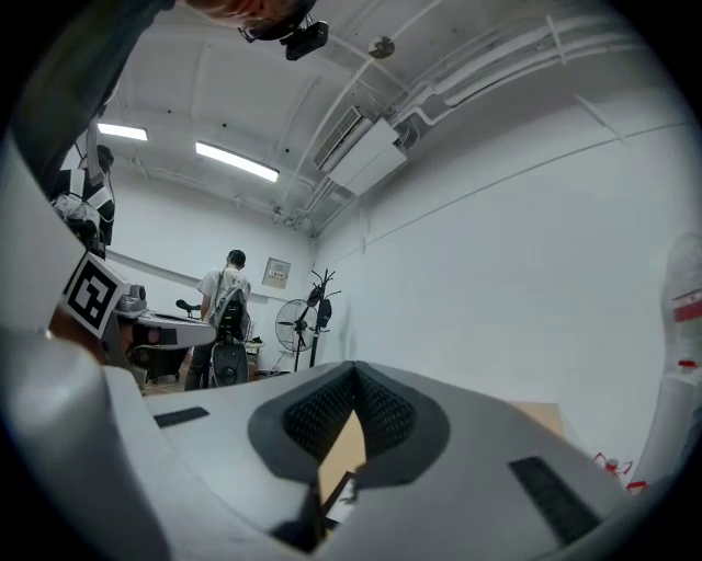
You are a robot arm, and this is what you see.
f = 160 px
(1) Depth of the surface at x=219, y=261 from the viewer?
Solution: 250 cm.
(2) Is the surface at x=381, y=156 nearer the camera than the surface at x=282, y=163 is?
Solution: Yes.
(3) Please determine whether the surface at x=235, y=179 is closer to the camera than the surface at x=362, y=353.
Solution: No.
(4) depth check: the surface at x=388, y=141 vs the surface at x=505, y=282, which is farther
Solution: The surface at x=388, y=141.
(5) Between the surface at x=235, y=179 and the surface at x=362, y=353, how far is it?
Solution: 338 cm.
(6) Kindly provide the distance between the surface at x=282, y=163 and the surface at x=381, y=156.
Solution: 161 cm.
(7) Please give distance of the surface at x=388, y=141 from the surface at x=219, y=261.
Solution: 317 cm.
